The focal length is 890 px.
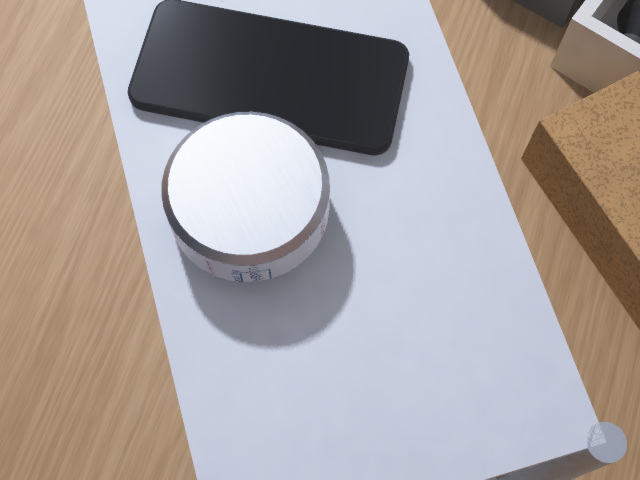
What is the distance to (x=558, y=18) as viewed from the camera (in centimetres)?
83.6

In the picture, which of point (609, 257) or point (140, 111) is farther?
point (609, 257)

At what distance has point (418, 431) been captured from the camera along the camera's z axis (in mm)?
438

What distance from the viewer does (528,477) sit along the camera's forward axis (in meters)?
0.56

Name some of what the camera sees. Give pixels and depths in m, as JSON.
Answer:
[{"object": "can", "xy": [246, 196], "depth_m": 0.444}]

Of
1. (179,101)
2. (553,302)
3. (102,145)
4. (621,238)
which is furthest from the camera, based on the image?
(102,145)

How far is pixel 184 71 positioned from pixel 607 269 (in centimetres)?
41.4

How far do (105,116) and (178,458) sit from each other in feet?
1.03

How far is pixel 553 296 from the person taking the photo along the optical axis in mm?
749

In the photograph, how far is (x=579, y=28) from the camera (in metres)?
0.76

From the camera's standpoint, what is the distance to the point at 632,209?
2.301 feet

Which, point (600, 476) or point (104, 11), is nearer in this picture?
point (104, 11)

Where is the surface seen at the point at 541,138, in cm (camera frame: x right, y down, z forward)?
(18.4, -8.4, 74.1)

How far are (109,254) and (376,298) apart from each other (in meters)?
0.36

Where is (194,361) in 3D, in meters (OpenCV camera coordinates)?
(-0.063, 0.061, 0.449)

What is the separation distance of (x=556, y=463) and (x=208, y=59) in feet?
0.97

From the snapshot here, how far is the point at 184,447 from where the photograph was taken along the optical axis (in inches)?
27.67

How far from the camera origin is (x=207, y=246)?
1.425 ft
